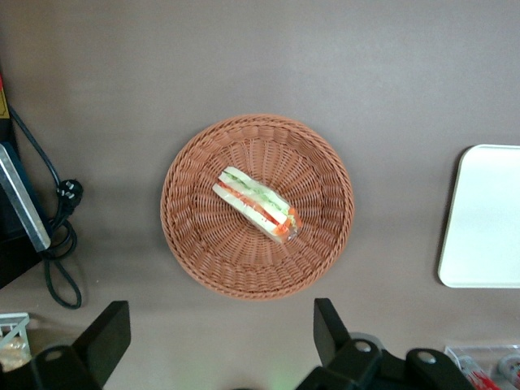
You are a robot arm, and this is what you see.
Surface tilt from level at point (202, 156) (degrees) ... 58 deg
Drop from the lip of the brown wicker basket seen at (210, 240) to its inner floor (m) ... 0.042 m
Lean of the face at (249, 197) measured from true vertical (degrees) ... 33 deg
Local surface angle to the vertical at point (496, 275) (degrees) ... 89 deg
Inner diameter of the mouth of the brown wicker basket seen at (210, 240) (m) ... 0.274 m
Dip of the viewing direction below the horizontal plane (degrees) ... 76 deg
